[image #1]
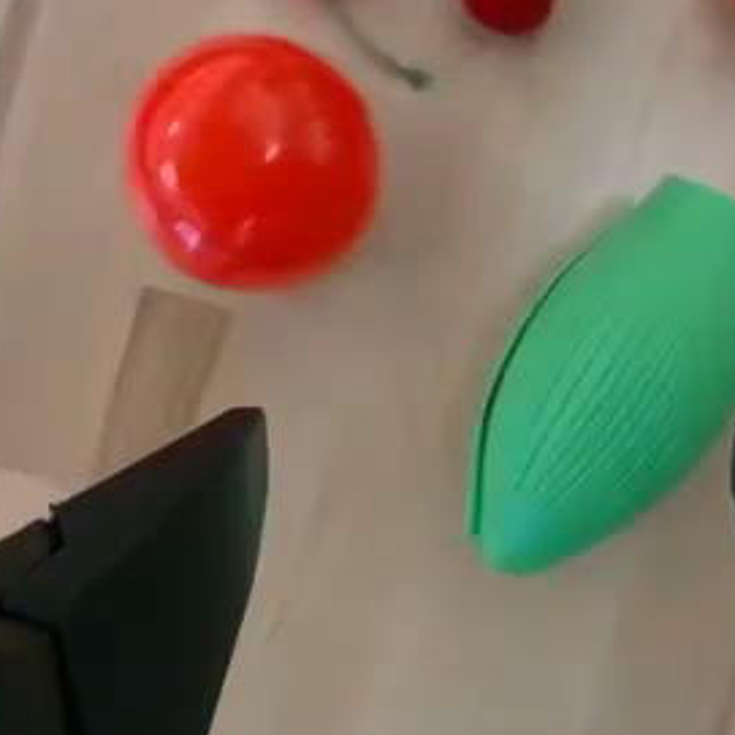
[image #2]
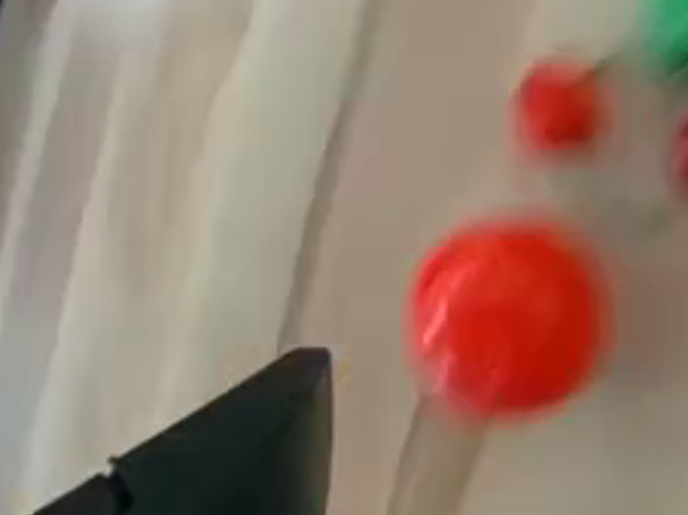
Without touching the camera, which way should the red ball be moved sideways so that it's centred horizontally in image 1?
right
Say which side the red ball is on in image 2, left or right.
right
